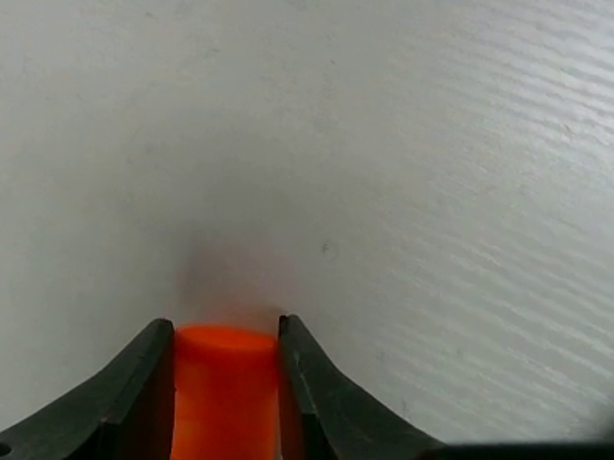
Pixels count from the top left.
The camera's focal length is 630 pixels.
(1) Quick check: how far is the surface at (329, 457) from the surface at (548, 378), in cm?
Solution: Looks like 8.3 centimeters.
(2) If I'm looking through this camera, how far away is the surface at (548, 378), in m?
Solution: The camera is 0.137 meters from the surface at (548, 378).
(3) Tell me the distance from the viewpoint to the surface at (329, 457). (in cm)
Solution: Its depth is about 6.9 centimeters.
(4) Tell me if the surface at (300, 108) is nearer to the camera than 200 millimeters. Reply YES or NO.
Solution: YES
